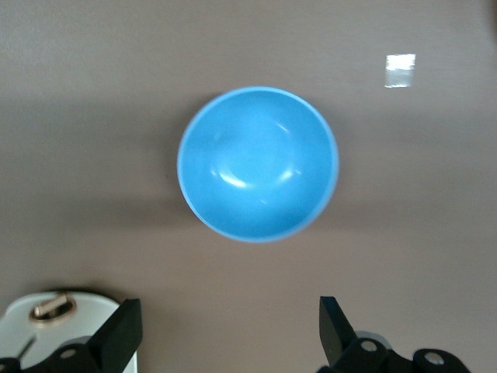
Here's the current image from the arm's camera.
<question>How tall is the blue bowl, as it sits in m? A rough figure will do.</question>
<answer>0.05 metres</answer>
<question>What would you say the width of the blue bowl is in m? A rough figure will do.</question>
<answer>0.14 metres</answer>
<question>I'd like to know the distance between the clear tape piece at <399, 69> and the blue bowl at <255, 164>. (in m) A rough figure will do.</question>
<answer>0.17 metres</answer>
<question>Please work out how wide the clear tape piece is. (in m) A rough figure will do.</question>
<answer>0.03 metres</answer>
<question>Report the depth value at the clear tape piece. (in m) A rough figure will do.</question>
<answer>0.29 metres</answer>
